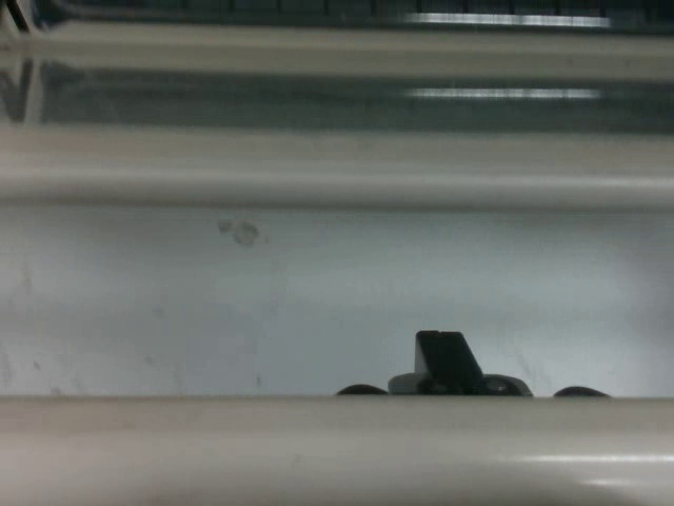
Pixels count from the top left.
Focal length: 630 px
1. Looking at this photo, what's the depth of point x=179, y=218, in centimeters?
Looking through the camera, point x=179, y=218 is about 31.6 centimeters away.
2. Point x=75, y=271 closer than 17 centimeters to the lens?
no
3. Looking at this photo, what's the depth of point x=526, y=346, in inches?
Point x=526, y=346 lies at roughly 11.4 inches from the camera.
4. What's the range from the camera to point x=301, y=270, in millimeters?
In this image, the depth of point x=301, y=270 is roughly 303 millimeters.
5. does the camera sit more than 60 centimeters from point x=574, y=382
no
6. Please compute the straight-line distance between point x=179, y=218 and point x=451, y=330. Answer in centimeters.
The 3D distance between point x=179, y=218 and point x=451, y=330 comes to 14.2 centimeters.
